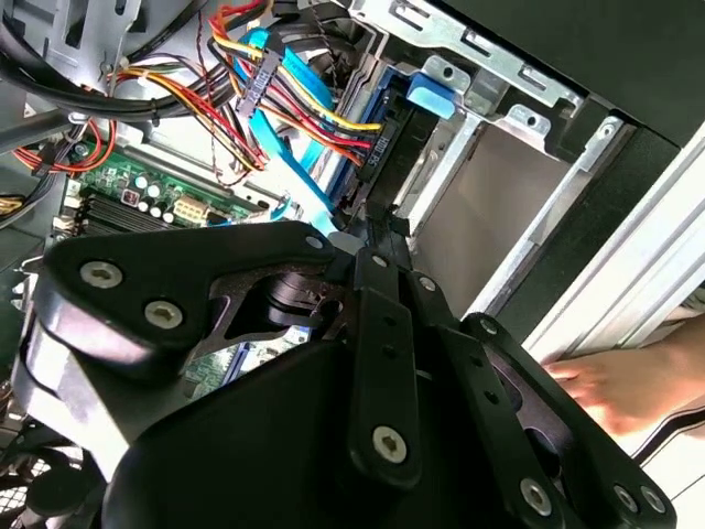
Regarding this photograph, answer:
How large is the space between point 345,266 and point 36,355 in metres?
0.07

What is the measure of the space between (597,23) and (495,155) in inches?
5.38

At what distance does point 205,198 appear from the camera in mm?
317

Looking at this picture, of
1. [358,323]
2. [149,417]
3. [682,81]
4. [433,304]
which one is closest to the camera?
[149,417]

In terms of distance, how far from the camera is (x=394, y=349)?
3.34 inches

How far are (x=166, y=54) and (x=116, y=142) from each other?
78mm

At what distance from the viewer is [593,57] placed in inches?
5.41

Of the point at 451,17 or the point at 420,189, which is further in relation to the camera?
the point at 420,189

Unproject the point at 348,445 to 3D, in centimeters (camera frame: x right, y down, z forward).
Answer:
(0.0, 2.6, 6.1)

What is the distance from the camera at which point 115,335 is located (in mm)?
65

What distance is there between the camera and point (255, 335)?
10.8 centimetres

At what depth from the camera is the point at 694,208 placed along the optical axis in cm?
35.9

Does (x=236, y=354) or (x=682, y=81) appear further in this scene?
(x=236, y=354)

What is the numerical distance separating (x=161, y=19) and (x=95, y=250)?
0.26 m

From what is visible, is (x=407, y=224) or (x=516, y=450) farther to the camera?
(x=407, y=224)

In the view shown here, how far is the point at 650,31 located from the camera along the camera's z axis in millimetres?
135

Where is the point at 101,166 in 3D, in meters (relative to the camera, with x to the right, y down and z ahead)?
(-0.175, -0.067, 0.303)

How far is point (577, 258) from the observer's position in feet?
0.56

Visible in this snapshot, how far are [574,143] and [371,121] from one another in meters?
0.07

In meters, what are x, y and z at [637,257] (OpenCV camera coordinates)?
(0.252, -0.004, 0.379)

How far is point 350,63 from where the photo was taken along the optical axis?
259 mm

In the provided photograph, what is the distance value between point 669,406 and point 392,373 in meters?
0.44

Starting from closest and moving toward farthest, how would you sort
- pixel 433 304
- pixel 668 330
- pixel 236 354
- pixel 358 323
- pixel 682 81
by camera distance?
1. pixel 358 323
2. pixel 433 304
3. pixel 682 81
4. pixel 236 354
5. pixel 668 330
